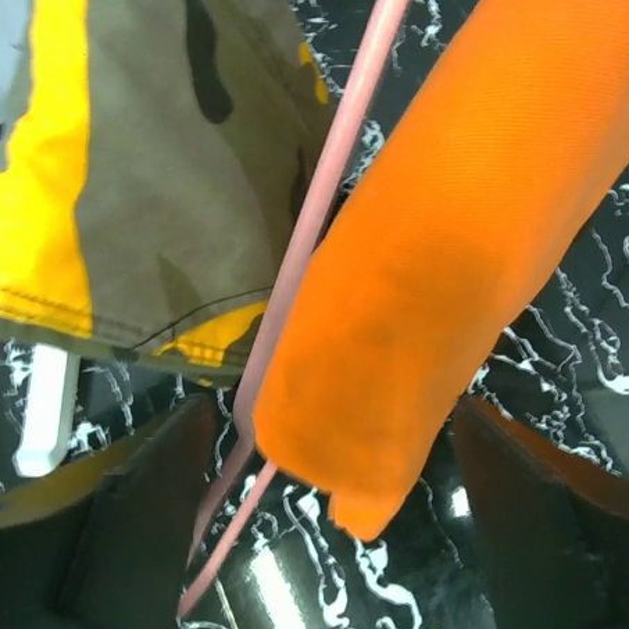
(1) How far left/right must the TCP travel to sit in line with the orange trousers at (485,250)? In cm, please.
Solution: 4.9 centimetres to the right
(2) How far ahead of the fingertips is the orange trousers at (485,250), measured along the gripper's pointing direction? In cm, please.
Solution: Around 5.1 centimetres
